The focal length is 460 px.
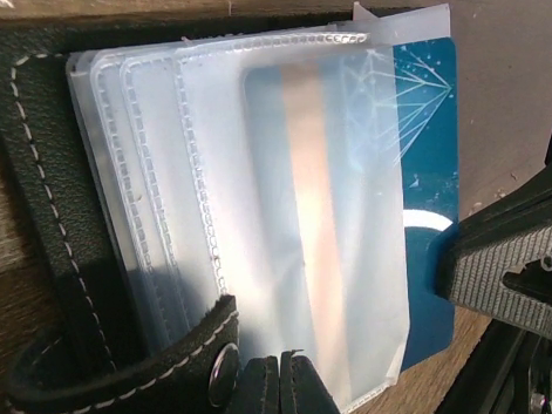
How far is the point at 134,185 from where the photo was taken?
0.07 meters

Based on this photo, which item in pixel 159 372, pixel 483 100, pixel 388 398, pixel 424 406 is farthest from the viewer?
pixel 483 100

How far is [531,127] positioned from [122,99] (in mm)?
329

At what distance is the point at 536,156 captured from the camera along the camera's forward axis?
340 mm

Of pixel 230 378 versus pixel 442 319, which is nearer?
pixel 230 378

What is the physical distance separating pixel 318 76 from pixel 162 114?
32 millimetres

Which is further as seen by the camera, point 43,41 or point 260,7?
point 260,7

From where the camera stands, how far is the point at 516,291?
11.9 cm

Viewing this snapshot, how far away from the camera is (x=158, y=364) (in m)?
0.06

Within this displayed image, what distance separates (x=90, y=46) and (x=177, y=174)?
24mm

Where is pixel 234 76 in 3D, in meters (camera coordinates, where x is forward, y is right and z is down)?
(0.079, -0.007, -0.022)

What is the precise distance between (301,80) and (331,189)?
0.90 inches

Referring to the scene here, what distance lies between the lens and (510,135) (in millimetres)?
280

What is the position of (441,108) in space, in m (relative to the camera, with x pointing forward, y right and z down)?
(0.108, 0.039, -0.023)

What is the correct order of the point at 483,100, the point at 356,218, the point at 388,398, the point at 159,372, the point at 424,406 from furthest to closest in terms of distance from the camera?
the point at 483,100 → the point at 424,406 → the point at 388,398 → the point at 356,218 → the point at 159,372

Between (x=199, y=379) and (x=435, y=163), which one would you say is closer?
(x=199, y=379)

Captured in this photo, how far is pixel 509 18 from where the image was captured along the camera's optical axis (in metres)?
0.26

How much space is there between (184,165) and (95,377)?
0.04 metres

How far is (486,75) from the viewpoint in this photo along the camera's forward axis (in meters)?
0.24

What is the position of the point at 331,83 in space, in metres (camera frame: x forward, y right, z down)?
(0.091, 0.011, -0.024)

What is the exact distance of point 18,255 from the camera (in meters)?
0.07

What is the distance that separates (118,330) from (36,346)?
1.2 centimetres

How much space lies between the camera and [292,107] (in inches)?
3.40
